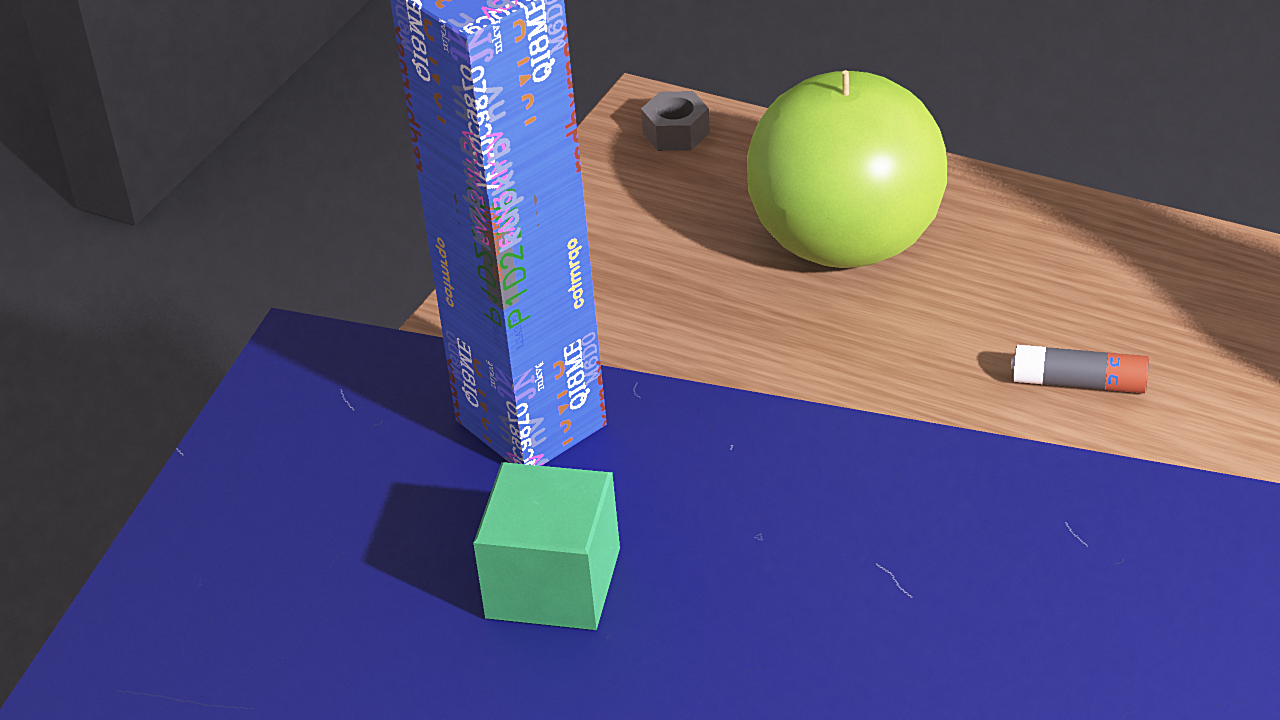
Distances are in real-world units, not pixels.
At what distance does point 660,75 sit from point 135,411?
2.045 feet

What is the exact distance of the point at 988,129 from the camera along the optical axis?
2.228 metres

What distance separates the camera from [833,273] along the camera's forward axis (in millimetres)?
991

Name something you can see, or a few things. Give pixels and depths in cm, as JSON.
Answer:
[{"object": "battery", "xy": [1080, 368], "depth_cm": 92.1}]

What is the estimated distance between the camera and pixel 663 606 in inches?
33.74

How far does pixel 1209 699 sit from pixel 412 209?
1.461m

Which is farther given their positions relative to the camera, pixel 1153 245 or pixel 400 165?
pixel 400 165

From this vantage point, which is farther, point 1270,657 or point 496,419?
point 496,419

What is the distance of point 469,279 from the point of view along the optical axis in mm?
866

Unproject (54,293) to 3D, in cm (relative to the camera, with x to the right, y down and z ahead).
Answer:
(-51.4, -5.8, 213.7)

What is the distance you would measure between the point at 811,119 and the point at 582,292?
132mm

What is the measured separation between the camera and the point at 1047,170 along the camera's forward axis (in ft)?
7.141

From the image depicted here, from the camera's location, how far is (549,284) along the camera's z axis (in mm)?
867

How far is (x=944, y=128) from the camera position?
2234 millimetres

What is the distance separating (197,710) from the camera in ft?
2.739

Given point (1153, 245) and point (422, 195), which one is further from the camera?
point (1153, 245)

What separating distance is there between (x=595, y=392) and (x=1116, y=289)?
21.9cm

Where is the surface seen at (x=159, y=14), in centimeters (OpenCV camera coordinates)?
(-42.3, -30.4, 214.6)
